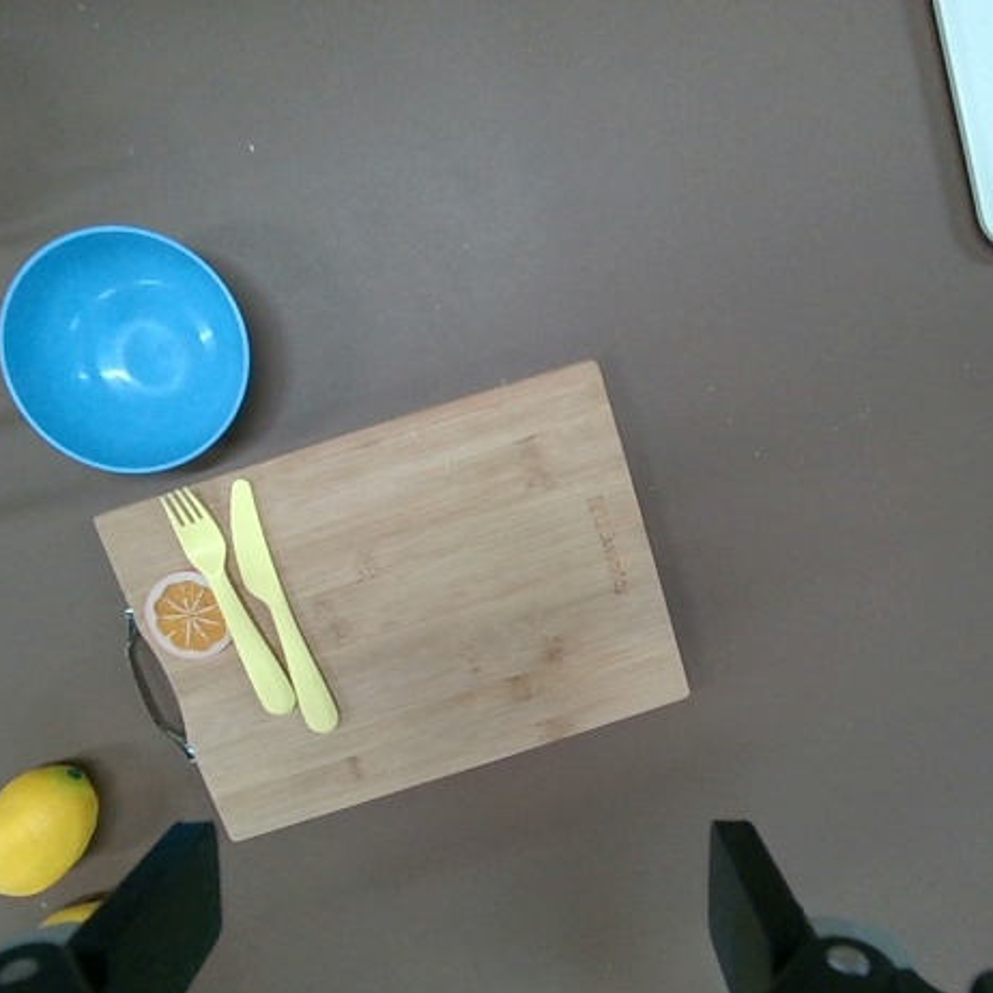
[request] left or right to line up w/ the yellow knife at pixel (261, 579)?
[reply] left
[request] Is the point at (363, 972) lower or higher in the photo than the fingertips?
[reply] lower
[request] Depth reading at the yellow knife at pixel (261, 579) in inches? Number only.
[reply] 20.7
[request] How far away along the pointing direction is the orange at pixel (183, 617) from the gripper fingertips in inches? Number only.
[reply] 14.2
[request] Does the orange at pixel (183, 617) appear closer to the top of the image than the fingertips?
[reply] yes
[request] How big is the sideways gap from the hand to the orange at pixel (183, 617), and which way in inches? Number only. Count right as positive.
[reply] -8.0
